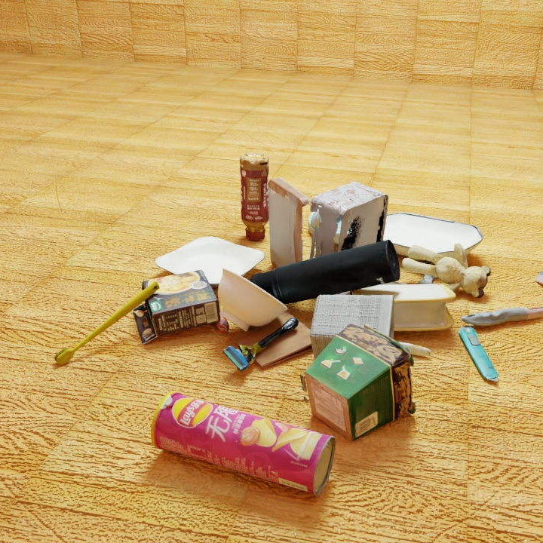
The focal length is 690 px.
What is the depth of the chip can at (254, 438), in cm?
81.8
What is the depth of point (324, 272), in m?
1.11
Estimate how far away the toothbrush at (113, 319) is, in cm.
104.7
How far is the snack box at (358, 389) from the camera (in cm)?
90.2
